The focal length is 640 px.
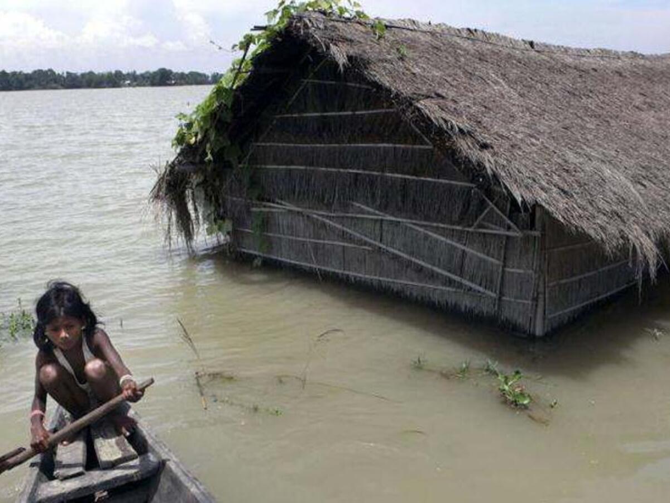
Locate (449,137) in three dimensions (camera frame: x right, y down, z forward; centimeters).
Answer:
(85, -85, 473)

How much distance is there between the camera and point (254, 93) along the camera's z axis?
646cm

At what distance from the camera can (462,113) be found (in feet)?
16.3

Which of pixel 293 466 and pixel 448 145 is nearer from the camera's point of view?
pixel 293 466

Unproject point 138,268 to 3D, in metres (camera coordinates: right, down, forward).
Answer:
(-2.36, 0.20, 7.72)

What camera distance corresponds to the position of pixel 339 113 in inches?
240

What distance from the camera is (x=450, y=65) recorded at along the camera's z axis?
599cm

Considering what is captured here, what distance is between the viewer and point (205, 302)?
6524mm

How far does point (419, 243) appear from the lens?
228 inches

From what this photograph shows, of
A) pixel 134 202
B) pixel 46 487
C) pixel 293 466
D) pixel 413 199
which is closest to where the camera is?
pixel 46 487

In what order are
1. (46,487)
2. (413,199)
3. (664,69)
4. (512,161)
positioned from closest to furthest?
(46,487) < (512,161) < (413,199) < (664,69)

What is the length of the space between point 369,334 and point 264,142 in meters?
2.66

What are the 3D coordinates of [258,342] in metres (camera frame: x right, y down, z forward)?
(-0.65, 0.78, 5.44)

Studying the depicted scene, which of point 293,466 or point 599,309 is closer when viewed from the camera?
point 293,466

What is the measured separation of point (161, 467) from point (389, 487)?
123 cm

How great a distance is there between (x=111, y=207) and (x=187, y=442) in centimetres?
804

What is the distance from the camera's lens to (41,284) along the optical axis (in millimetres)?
7189

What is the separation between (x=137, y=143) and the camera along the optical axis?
20.5 meters

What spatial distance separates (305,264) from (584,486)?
411 cm

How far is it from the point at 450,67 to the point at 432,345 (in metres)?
2.60

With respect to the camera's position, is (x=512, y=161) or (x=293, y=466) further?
(x=512, y=161)

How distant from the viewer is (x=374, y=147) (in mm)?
5916

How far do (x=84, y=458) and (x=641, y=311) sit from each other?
16.0 ft
